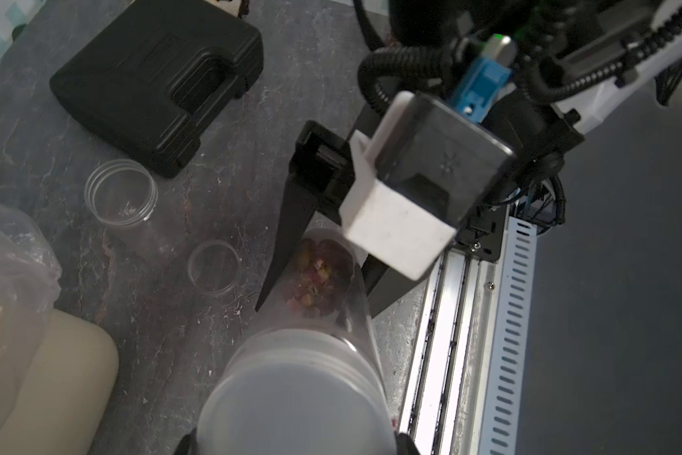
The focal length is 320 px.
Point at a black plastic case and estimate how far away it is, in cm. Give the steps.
Pixel: (150, 81)
Opposite edges: (107, 26), (216, 115)
Size in the image = sqrt((216 - 107)^2 + (115 - 26)^2) = 141 px
Physical size: about 18.6 cm
Distance = focal length * physical size / size in the image = 320 * 18.6 / 141 = 42.2 cm
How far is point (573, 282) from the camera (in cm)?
41.8
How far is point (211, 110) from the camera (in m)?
0.44
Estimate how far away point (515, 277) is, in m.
0.42
